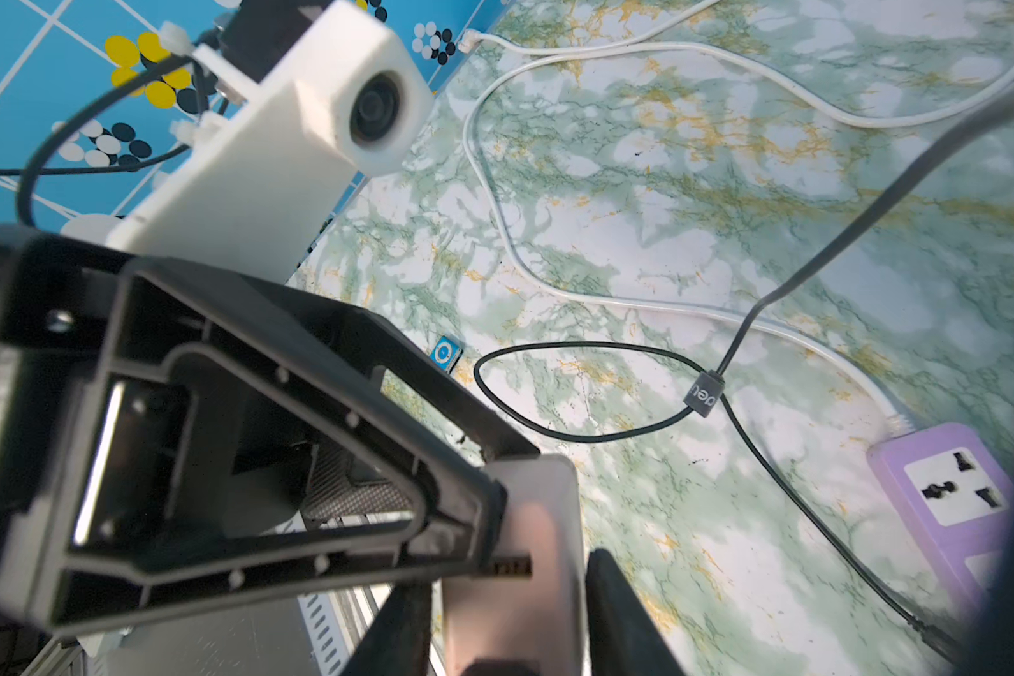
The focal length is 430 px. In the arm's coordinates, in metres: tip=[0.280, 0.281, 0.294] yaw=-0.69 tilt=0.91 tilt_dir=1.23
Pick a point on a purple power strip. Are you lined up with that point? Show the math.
Purple power strip: pixel (951, 492)
Going straight down, the gripper lands at: (499, 575)
Error right in the image ≈ 0.177 m
Error up in the image ≈ 0.024 m
Image right, in the arm's axes = (cos(yaw), sin(yaw)) = (cos(-0.69), sin(-0.69)) = (0.771, -0.637)
Image up, in the arm's axes = (-sin(yaw), cos(yaw)) = (0.637, 0.771)
Move = error right · image right + error up · image up = 0.177 · (0.771, -0.637) + 0.024 · (0.637, 0.771) = (0.152, -0.094) m
New position = tip + move = (0.280, 0.281) + (0.152, -0.094) = (0.432, 0.187) m
Length of the move = √(0.152² + (-0.094)²) = 0.179 m
Lined up (within 0.02 m)? 0.179 ≥ 0.02, so no
